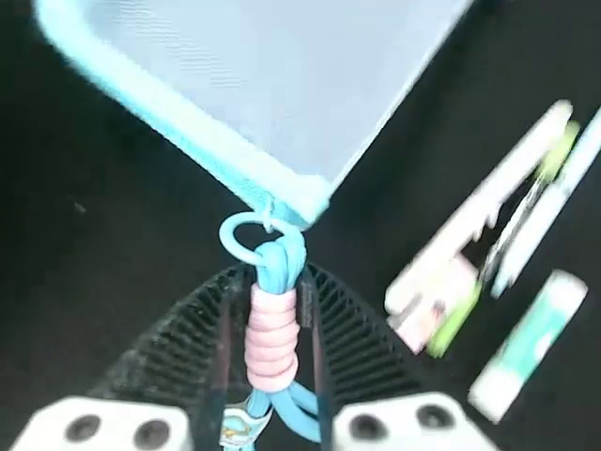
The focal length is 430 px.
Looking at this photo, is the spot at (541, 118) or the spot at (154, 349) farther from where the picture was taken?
the spot at (541, 118)

